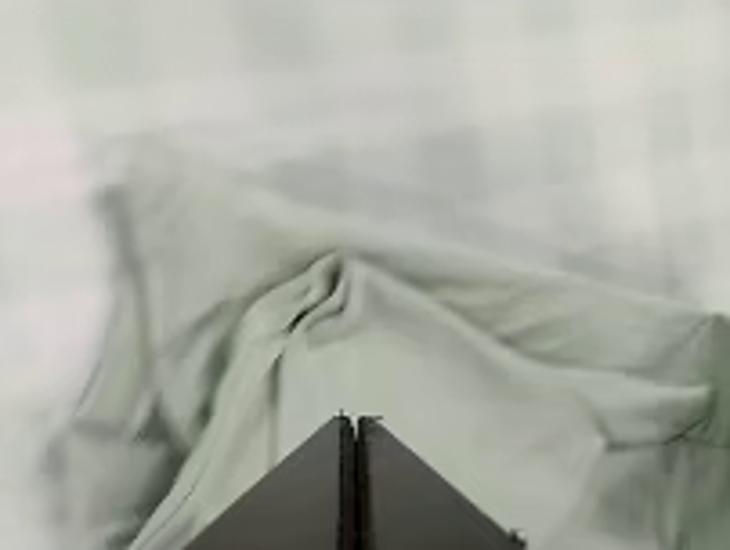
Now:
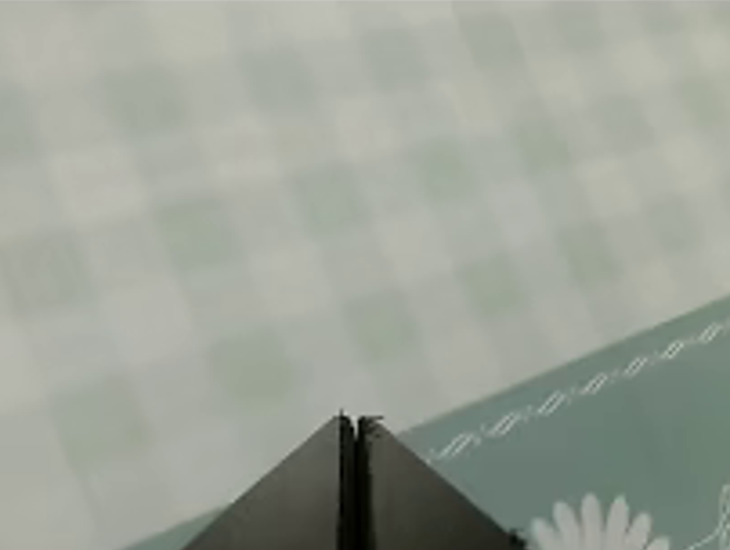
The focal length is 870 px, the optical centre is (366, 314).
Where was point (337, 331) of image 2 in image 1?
[426, 314]
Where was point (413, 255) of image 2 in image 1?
[513, 236]
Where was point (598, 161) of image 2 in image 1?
[709, 143]
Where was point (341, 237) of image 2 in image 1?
[445, 210]
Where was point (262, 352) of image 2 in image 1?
[349, 334]
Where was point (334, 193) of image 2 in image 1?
[445, 159]
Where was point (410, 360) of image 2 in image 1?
[491, 349]
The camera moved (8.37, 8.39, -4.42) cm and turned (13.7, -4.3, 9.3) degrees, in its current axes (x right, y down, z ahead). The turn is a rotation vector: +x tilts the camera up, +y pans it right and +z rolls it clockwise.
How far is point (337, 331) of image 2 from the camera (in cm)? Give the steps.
Same point in image 1: (426, 314)
Lens distortion: small
With the camera's turn undone = (426, 314) rotated by (-13.7, 4.3, -9.3) degrees = (511, 510)
Parallax in y = 510 - 331 = 179 px
Pixels from centre = 510 - 314 = 196 px
Depth = (focal length * move down - pixels from centre * move ahead) / parallax = (870 * 8.39 - 196 * (-4.42)) / 179 = (7299.3 - (-866.32)) / 179 = 8165.62 / 179 = 45.6 cm
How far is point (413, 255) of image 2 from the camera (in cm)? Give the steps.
Same point in image 1: (513, 236)
Lens distortion: small
With the camera's turn undone = (513, 236) rotated by (-13.7, 4.3, -9.3) degrees = (584, 416)
Parallax in x = 584 - 413 = 171 px
Pixels from centre = 584 - 366 = 218 px
Depth = (focal length * move right - pixels from centre * move ahead) / parallax = (870 * 8.37 - 218 * (-4.42)) / 171 = (7281.9 - (-963.56)) / 171 = 8245.46 / 171 = 48.2 cm
